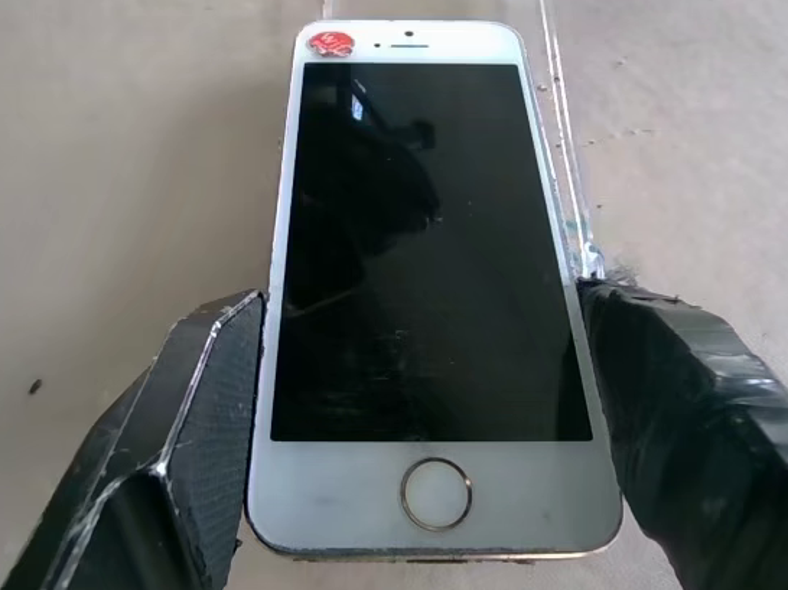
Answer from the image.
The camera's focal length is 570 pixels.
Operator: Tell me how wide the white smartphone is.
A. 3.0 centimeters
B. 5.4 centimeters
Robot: B
